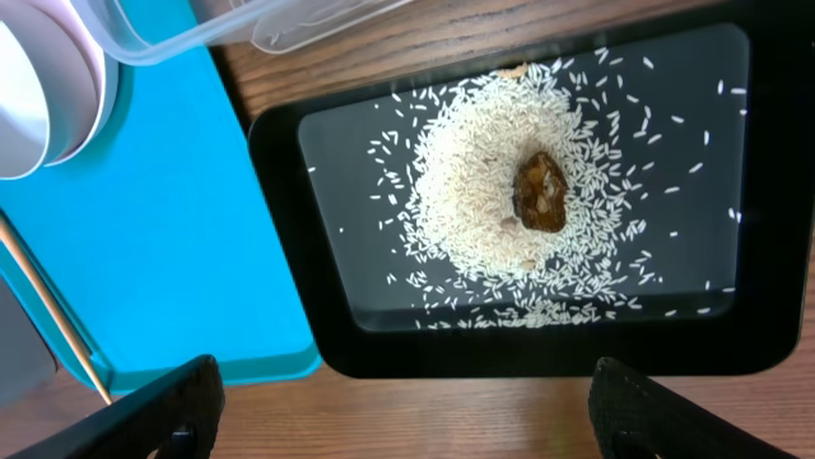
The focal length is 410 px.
How big is the sideways gap from the hand to the white bowl at (27, 123), and which way? Roughly is fine.
=> 0.28 metres to the left
How big is the sideways gap from the hand to the black tray at (734, 342), and which way? Roughly is fine.
=> 0.19 metres to the right
how about the white bowl at (27, 123), up or down from the gripper's centerline in the gripper cam?
=> up
Depth estimate for the black tray at (734, 342), please. Roughly is fine.
=> 0.24 metres
